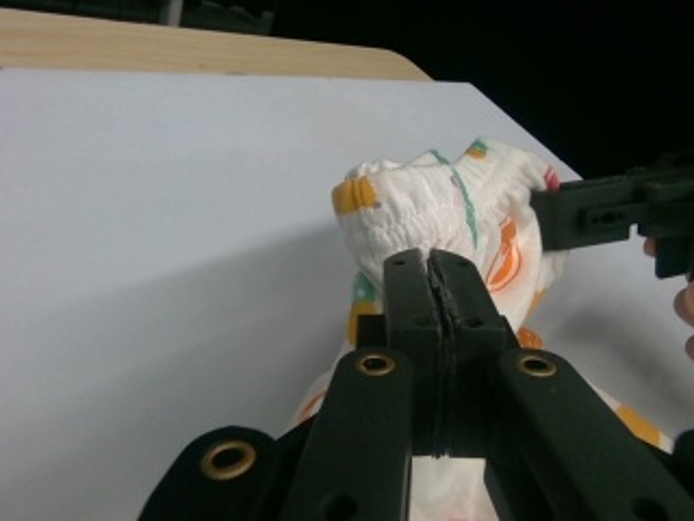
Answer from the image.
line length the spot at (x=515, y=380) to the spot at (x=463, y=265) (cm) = 3.7
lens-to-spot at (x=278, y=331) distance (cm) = 18.1
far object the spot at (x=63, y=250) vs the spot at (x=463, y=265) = spot at (x=63, y=250)
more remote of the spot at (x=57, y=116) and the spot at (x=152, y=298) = spot at (x=57, y=116)
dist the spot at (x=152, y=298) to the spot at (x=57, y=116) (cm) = 10.8
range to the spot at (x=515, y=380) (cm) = 6.6
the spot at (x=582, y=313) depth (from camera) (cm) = 26.6
